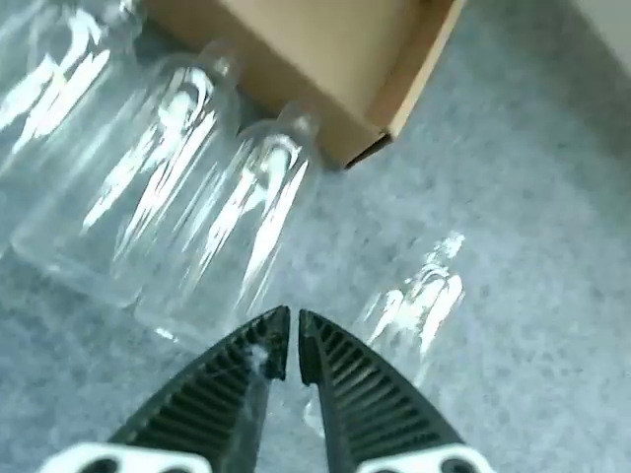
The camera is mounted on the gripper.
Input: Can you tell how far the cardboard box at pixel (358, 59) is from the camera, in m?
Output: roughly 0.251 m
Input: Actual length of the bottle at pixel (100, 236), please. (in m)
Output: roughly 0.113 m
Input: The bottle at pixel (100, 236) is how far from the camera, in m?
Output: roughly 0.171 m
